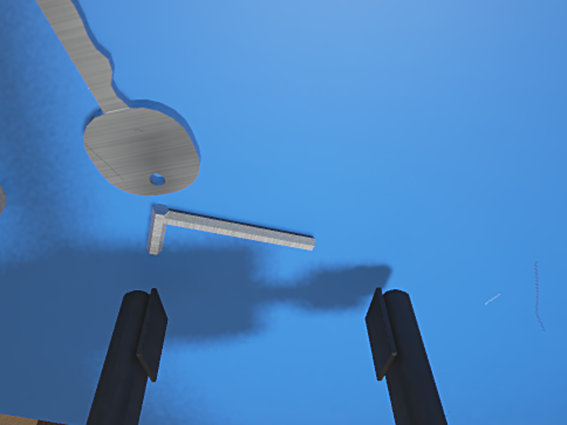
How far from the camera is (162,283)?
5.39 inches

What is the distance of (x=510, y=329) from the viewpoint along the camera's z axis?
18.1 centimetres

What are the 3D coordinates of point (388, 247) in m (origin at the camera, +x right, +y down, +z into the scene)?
(0.035, 0.012, 0.129)

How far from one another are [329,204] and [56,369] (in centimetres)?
17.4

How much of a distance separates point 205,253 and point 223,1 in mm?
76

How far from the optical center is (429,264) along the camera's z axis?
137mm

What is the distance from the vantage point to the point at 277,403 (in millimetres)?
249

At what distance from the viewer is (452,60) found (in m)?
0.08

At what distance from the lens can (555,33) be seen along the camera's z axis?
0.264 ft

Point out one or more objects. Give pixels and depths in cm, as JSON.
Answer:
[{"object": "hex key", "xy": [219, 226], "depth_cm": 11.1}]

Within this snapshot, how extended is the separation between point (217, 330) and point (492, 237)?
11.4 centimetres

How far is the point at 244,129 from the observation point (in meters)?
0.09

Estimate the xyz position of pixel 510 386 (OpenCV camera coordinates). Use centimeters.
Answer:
(14.5, 11.2, 24.5)

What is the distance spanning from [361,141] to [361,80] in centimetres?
1.6

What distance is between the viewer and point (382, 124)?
9.3cm
